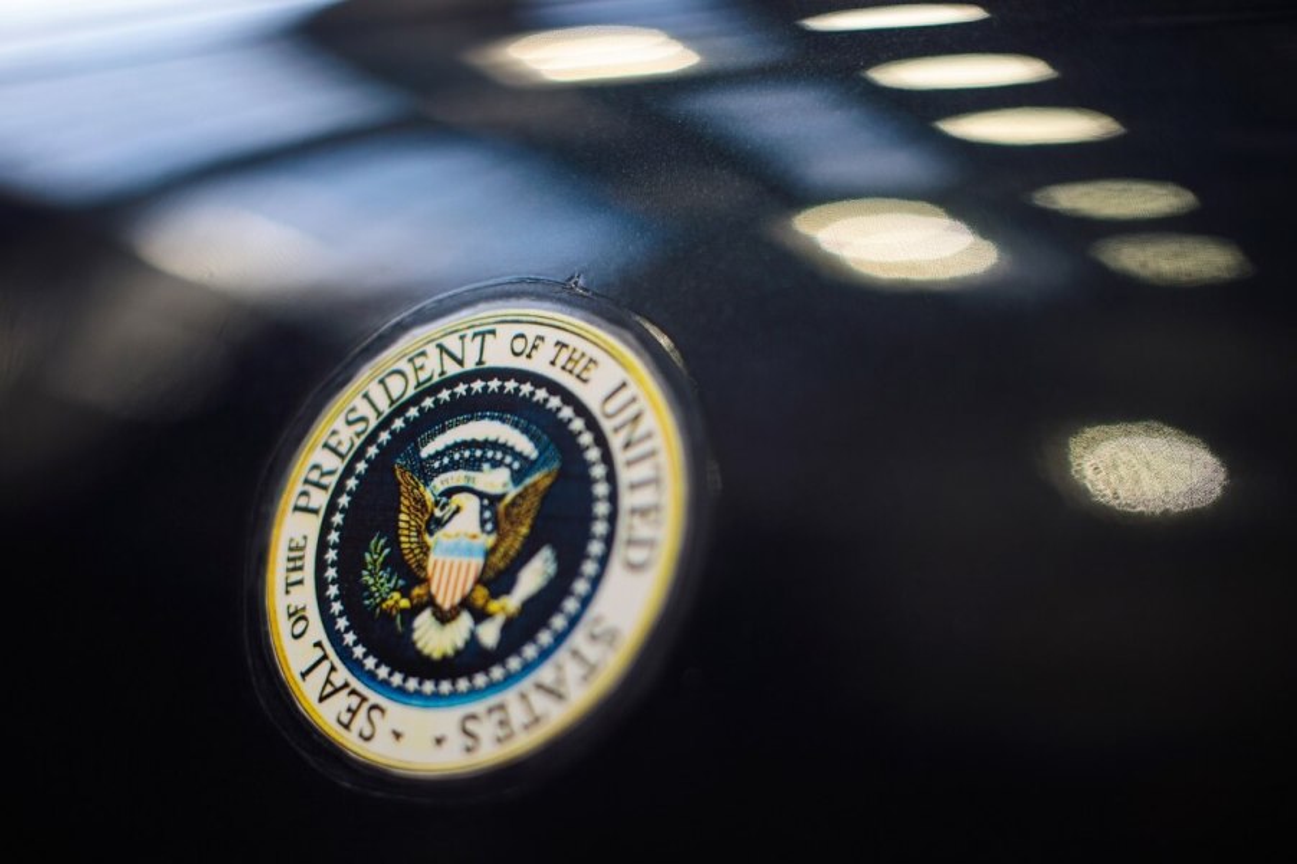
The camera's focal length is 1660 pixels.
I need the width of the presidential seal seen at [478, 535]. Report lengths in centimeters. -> 12.0 cm or so.
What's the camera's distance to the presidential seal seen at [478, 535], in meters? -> 0.396 m.
